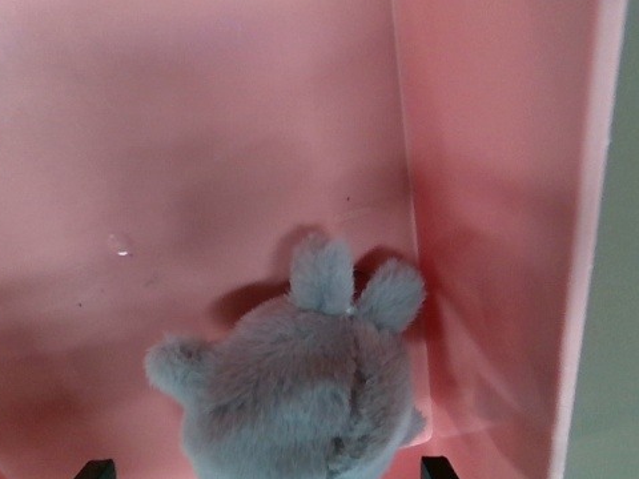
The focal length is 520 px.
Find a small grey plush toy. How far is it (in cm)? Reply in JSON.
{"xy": [301, 413], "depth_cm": 16.4}
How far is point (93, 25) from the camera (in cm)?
15.0
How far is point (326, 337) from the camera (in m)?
0.173
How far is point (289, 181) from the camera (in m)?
0.183
